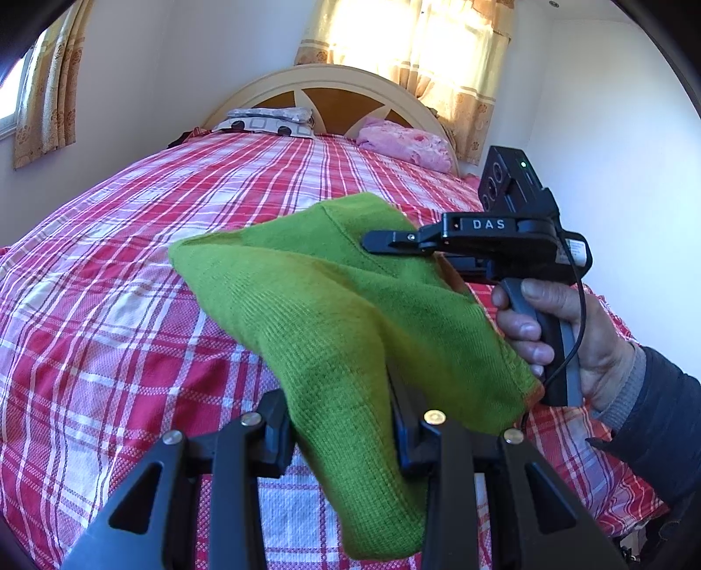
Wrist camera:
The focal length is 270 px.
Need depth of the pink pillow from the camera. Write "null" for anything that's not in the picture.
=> 130.7 cm, roughly.
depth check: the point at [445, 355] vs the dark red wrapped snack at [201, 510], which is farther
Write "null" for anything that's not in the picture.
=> null
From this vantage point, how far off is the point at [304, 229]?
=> It's 23.8 cm away.
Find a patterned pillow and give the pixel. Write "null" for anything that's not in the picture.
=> [272, 120]
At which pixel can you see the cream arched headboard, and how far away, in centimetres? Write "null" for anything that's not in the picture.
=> [332, 83], 134.5 cm
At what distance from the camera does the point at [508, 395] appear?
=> 13.8 cm, roughly.
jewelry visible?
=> No
